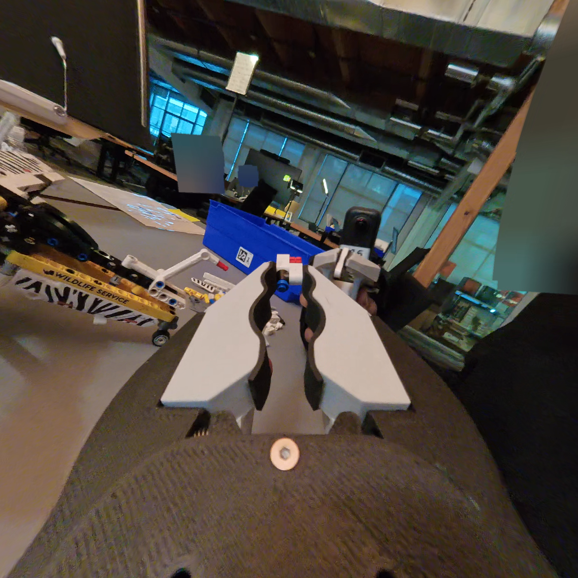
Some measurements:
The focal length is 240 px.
Query: Depth check: is the blue pin @ (282,284) in front of the surface at (450,331) from the camera's point of view? True or false?
Result: True.
Query: Say how far the blue pin @ (282,284) is from the surface at (331,10). Measure in cm. Round it.
Result: Somewhere around 331 centimetres.
Query: How much farther away does the blue bin @ (250,237) sit than the grey table @ (62,359)? Measure in cm. Round it.
Result: The gap is 32 centimetres.
Query: How far off is the yellow brick model @ (94,281) from whoever took this picture? Measure in cm. Round it.
Result: Around 17 centimetres.
